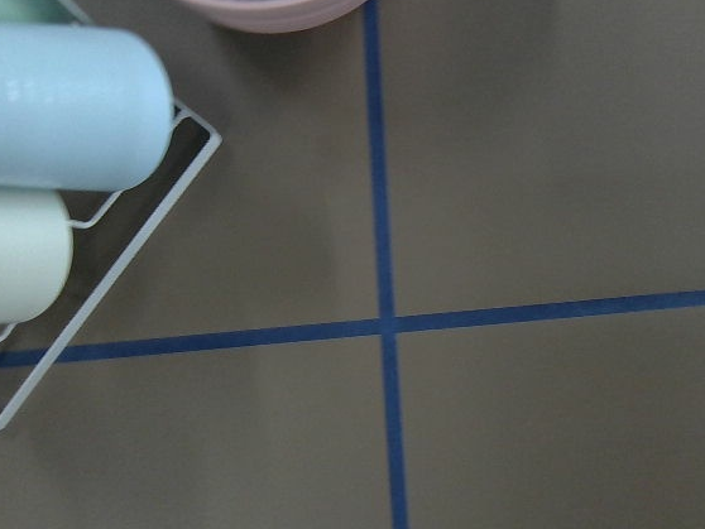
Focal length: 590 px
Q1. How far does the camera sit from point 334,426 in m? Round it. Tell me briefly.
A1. Point 334,426 sits about 0.36 metres away.

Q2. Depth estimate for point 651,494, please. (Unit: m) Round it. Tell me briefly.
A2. About 0.35 metres.

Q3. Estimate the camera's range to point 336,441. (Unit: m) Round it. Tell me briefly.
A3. Around 0.36 metres.

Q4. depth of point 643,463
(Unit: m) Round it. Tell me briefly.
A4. 0.35 metres, roughly.

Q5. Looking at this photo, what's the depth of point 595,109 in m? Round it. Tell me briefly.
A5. Point 595,109 sits about 0.37 metres away.

